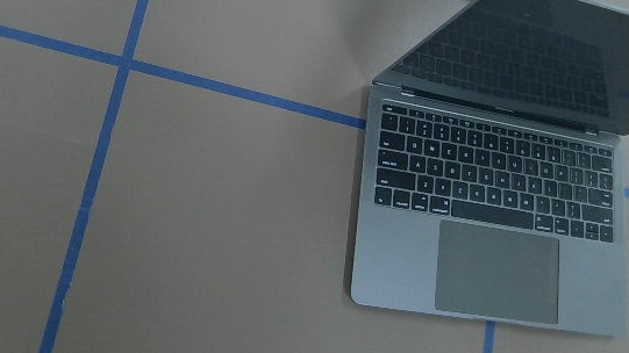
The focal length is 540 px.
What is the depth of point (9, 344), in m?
0.44
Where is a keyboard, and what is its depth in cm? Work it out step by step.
Location: (452, 165)
Opposite edges: (489, 223), (505, 126)
Span in the image = √((505 - 489)² + (223 - 126)²) = 98 px
Physical span ≈ 10.5 cm
Depth = focal length × physical span / span in the image = 540 × 10.5 / 98 = 57.9 cm
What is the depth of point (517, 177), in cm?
56.3
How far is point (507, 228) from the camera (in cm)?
55.0
